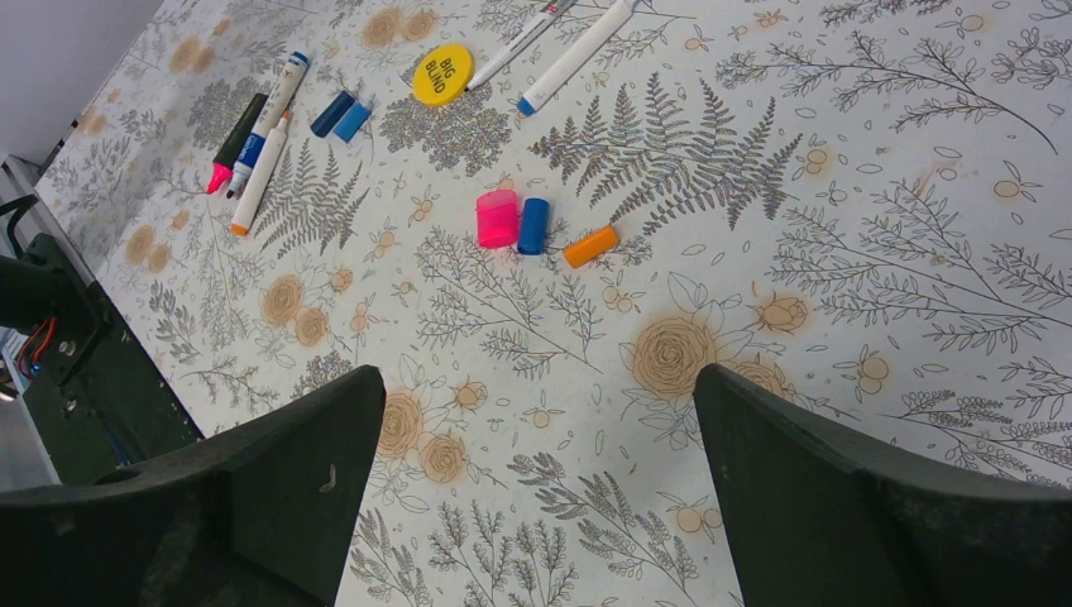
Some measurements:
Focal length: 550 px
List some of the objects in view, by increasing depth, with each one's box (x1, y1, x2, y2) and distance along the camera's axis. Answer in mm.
- orange marker cap: [564, 224, 619, 268]; 305 mm
- blue marker cap: [517, 199, 550, 255]; 319 mm
- pink marker cap: [477, 190, 520, 248]; 328 mm
- white marker: [517, 0, 640, 116]; 349 mm
- yellow round lid: [413, 43, 474, 106]; 393 mm
- blue marker cap: [334, 102, 370, 143]; 419 mm
- blue marker cap: [311, 90, 355, 138]; 430 mm
- white marker: [231, 113, 289, 236]; 449 mm
- black pink-tipped marker: [207, 94, 268, 195]; 460 mm
- white marker: [226, 52, 308, 199]; 461 mm

